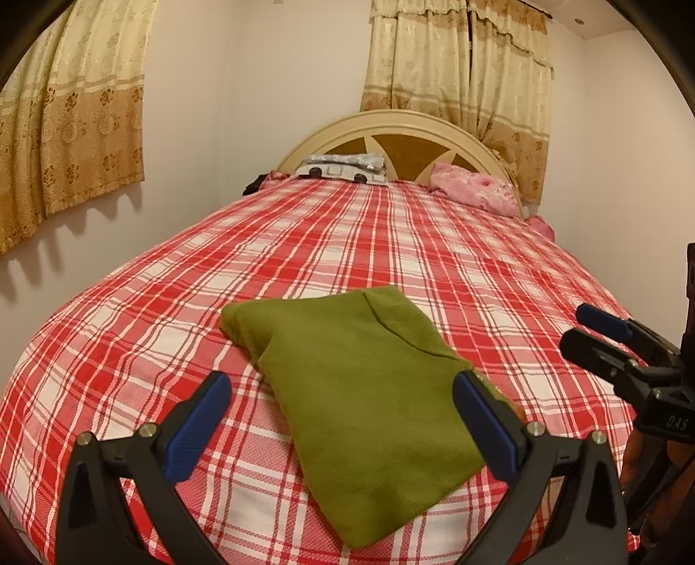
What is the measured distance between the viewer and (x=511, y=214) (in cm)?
131.2

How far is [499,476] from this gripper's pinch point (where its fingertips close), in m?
0.091

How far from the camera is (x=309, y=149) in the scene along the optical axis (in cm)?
177.5

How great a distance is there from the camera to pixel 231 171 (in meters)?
1.946

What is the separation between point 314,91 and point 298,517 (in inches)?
88.14

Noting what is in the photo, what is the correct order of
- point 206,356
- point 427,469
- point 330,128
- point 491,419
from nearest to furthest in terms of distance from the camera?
point 491,419 < point 427,469 < point 206,356 < point 330,128

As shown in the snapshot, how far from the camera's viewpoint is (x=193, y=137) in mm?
1410

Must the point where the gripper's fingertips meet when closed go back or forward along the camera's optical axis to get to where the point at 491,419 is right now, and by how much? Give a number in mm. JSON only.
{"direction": "back", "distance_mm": 55}

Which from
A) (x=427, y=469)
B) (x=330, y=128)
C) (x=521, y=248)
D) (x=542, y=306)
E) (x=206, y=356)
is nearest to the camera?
(x=427, y=469)

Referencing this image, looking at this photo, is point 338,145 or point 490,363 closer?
point 490,363

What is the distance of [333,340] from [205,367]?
0.159 meters

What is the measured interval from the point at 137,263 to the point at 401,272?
59.9 centimetres

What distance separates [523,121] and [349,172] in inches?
59.39

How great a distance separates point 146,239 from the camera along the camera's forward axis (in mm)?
1264

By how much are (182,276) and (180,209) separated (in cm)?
146.9

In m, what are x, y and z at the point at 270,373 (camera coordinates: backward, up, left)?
(-0.228, -0.070, 0.064)

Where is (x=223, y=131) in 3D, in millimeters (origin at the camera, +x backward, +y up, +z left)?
(-1739, 1384, 980)

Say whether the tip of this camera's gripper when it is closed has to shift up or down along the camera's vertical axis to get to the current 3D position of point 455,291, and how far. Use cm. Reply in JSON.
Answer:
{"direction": "up", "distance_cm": 4.6}

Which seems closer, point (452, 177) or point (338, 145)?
point (452, 177)

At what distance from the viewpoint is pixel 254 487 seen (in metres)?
0.177

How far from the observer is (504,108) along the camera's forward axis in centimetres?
135.2

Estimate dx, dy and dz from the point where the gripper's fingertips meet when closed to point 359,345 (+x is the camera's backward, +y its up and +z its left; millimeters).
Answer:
(-150, -18, -21)

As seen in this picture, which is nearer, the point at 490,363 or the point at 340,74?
the point at 490,363

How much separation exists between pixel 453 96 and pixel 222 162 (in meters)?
1.929

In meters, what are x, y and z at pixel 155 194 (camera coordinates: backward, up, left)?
(-1.249, 0.626, 1.137)

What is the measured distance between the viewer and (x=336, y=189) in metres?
1.266

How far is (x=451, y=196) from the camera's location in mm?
1387
